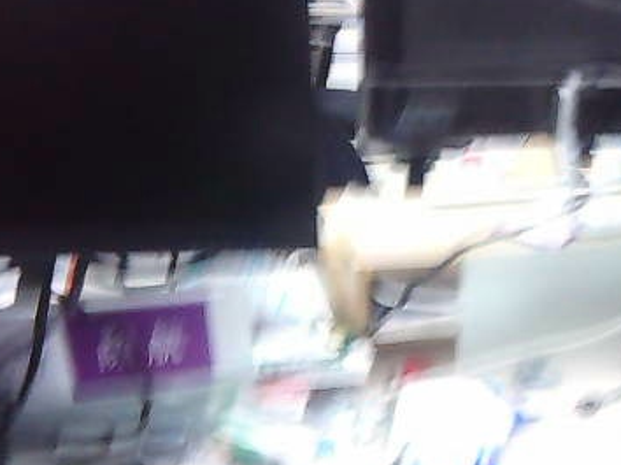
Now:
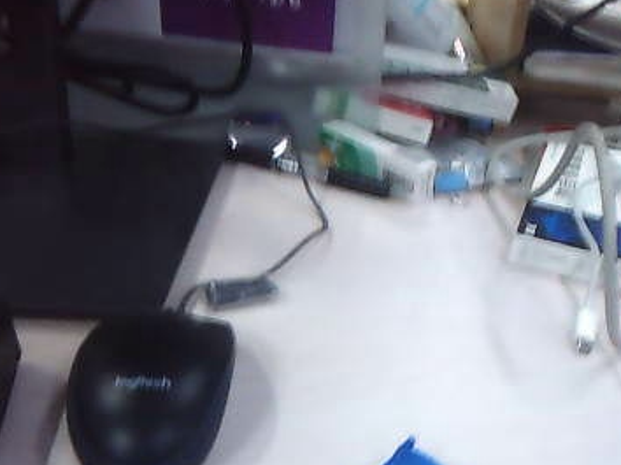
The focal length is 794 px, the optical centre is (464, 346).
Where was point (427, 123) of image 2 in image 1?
[300, 399]
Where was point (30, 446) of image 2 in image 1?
out of view
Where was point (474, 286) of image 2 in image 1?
out of view
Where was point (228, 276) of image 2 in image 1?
out of view
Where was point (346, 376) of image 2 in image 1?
out of view
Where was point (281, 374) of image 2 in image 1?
out of view
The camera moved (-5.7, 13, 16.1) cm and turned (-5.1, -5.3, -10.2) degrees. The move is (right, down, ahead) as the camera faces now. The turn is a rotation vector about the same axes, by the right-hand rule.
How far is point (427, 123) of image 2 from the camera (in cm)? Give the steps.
In image 1: (300, 399)
Lens distortion: small
With the camera's turn undone = (300, 399) rotated by (5.1, 5.3, 10.2) degrees = (375, 305)
Disparity in y = 305 - 123 = 182 px
Pixels from centre = 305 - 346 = -41 px
Depth = (focal length × move down - pixels from centre × move ahead) / disparity = (794 × 13 - (-41) × 16.1) / 182 = (10322 - (-660.1)) / 182 = 10982.1 / 182 = 60.3 cm
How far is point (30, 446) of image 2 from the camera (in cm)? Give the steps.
In image 1: out of view, so can't triangulate
Depth by eye ≈ 31.9 cm
